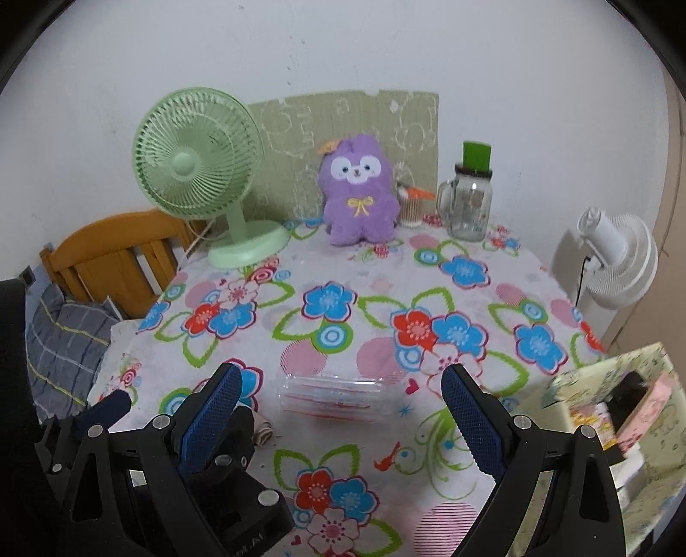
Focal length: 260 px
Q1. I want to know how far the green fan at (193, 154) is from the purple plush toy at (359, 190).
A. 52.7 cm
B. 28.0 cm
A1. B

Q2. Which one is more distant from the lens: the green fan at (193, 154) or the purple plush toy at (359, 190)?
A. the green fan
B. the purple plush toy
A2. B

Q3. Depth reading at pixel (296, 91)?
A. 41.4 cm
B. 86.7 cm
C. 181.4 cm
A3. A

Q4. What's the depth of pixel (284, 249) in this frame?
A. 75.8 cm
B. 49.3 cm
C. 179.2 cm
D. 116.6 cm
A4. B

